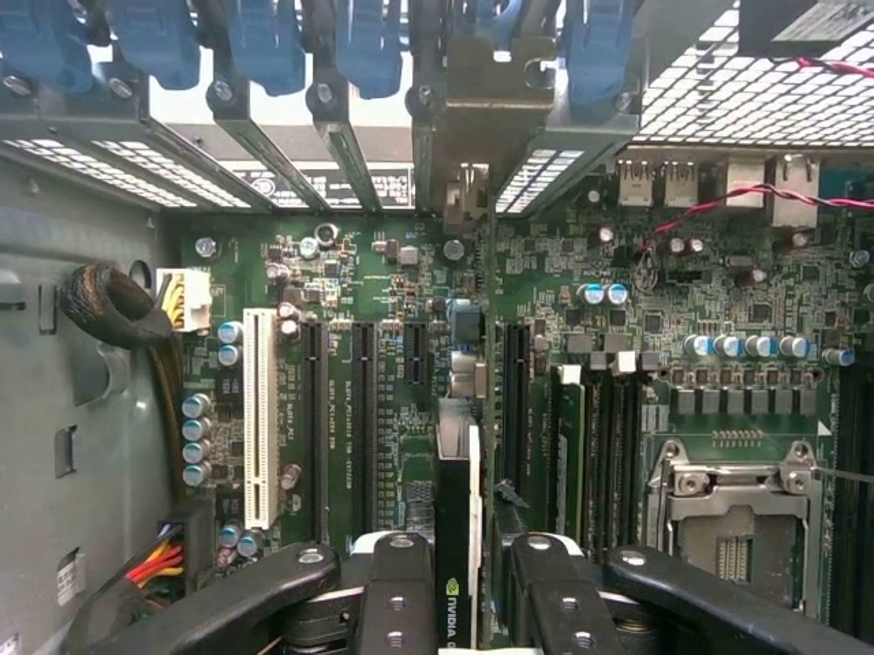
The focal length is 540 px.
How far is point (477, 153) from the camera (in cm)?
12.7
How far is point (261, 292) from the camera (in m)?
0.218
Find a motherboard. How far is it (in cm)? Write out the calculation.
Position in the image: (653, 375)
Edges: (187, 402), (839, 410)
Size in pixels = sqrt((839 - 187)^2 + (410 - 402)^2) = 652 px
Actual size: about 27.1 cm
Distance = focal length * actual size / size in pixels = 540 * 27.1 / 652 = 22.4 cm
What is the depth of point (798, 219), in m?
0.193
